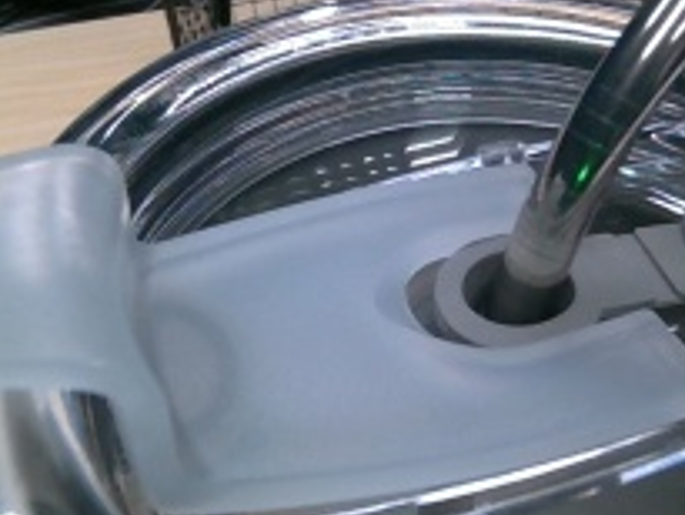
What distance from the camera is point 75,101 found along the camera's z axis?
406 millimetres

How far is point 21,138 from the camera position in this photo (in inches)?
15.05

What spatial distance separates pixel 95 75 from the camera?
16.89 inches

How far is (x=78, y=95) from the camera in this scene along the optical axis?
0.412 meters

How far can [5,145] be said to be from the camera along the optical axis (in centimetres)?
37.8

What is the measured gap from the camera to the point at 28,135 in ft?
1.258
